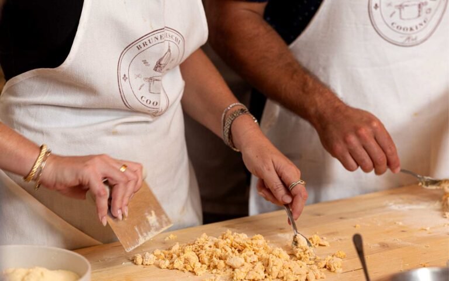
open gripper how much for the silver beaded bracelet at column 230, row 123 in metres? 0.06
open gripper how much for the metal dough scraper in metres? 0.10
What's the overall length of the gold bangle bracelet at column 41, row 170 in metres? 0.06
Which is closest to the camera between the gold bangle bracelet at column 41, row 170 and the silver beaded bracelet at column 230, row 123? gold bangle bracelet
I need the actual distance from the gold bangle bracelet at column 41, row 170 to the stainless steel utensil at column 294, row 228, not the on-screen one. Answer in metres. 0.40
